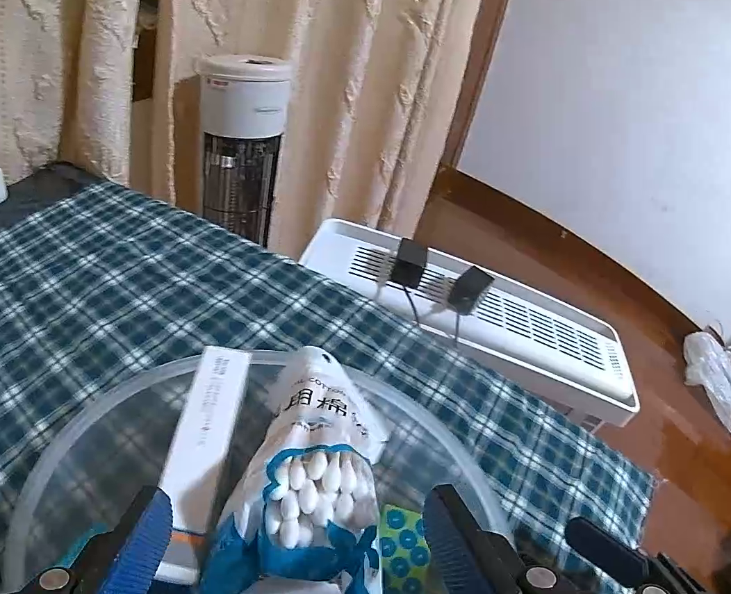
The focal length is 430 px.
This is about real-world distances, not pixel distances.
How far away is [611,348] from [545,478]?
49.4 cm

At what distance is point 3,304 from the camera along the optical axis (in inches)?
9.44

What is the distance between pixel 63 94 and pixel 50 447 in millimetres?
432

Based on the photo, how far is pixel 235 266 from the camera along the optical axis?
1.067ft

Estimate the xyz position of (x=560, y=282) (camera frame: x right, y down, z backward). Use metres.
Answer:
(1.061, -0.116, -2.170)

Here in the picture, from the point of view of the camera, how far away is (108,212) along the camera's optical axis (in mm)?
355

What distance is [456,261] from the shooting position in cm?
66.7

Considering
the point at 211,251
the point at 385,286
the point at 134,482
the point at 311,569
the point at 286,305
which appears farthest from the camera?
the point at 385,286

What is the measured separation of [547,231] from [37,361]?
2.556m

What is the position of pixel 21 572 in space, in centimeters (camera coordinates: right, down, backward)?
(-13.2, 10.2, -9.9)

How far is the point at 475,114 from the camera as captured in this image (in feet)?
7.391

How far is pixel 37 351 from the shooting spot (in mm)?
218

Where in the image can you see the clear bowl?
(442,438)

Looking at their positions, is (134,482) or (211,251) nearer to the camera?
(134,482)

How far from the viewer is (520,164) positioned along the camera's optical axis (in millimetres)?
2273

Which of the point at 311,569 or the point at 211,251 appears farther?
the point at 211,251

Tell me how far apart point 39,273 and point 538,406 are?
0.399 meters

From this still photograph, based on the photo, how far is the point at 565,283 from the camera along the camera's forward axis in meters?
2.171
